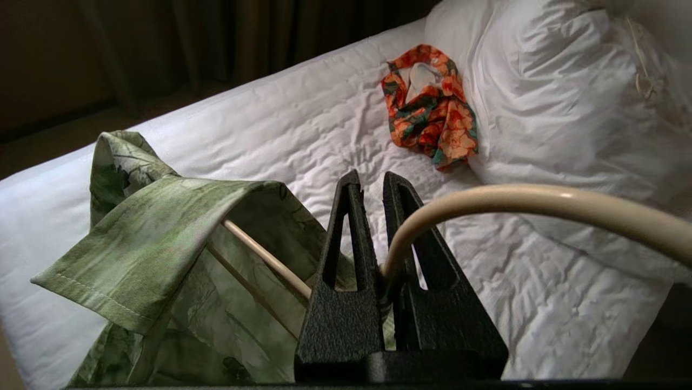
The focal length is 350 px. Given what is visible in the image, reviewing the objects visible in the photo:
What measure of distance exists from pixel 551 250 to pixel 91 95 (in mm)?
1942

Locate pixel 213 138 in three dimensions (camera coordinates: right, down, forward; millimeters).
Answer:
(-338, -147, 875)

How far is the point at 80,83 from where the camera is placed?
59.90 inches

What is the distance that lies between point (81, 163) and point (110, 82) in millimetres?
1112

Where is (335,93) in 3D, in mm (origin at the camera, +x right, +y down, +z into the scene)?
(-35, -311, 1048)

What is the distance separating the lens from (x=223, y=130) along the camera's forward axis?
0.896 m

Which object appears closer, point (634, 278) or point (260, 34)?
point (634, 278)

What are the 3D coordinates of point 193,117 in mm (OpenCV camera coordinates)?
(-397, -204, 896)

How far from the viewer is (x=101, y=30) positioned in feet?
4.730

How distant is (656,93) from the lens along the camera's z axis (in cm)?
80.8

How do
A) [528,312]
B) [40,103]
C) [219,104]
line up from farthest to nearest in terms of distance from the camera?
[40,103]
[219,104]
[528,312]

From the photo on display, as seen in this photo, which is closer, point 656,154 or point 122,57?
point 656,154

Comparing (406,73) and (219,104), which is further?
(406,73)

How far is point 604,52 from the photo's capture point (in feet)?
2.649

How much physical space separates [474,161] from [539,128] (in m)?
0.179

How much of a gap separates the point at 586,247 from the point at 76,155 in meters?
1.247

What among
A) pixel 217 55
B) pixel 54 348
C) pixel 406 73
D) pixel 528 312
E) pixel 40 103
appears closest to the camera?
pixel 54 348

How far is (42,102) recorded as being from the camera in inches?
57.12

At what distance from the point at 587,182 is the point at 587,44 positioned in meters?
0.324

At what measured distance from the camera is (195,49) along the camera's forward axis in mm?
1730

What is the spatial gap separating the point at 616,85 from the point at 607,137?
0.387ft

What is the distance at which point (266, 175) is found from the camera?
855 mm

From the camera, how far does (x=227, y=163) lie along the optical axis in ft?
2.787
